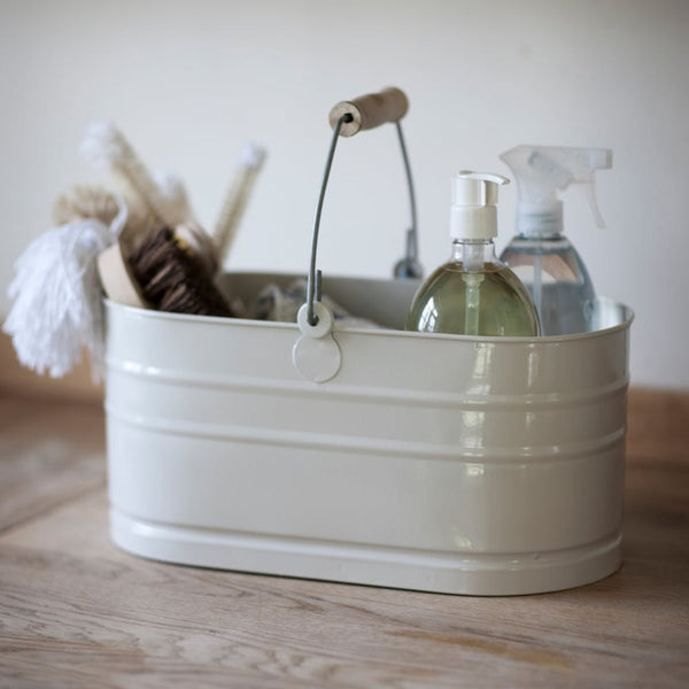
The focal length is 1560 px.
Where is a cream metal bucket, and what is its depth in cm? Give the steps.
Pixel: (368, 448)
Endpoints: (110, 430), (620, 466)
Size in pixels = sqrt((620 - 110)^2 + (466 - 430)^2) = 511 px
Physical size: about 36.8 cm
Depth = focal length * physical size / size in pixels = 1560 * 36.8 / 511 = 112.3 cm
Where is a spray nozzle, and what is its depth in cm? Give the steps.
Pixel: (551, 179)
Endpoints: (517, 209), (606, 148)
Size in pixels = sqrt((606 - 517)^2 + (209 - 148)^2) = 108 px
Physical size: about 8.2 cm
Depth = focal length * physical size / size in pixels = 1560 * 8.2 / 108 = 118.4 cm
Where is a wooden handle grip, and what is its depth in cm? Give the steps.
Pixel: (370, 110)
Endpoints: (330, 123), (407, 100)
Size in pixels = sqrt((407 - 330)^2 + (123 - 100)^2) = 80 px
Physical size: about 5.9 cm
Depth = focal length * physical size / size in pixels = 1560 * 5.9 / 80 = 115.0 cm
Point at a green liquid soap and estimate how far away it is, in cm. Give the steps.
Pixel: (474, 273)
Endpoints: (474, 172), (474, 335)
Size in pixels = 335 - 172 = 163 px
Physical size: about 11.5 cm
Depth = focal length * physical size / size in pixels = 1560 * 11.5 / 163 = 110.1 cm
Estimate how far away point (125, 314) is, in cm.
116.5
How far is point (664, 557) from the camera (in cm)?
120.6
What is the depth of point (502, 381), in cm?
108.5
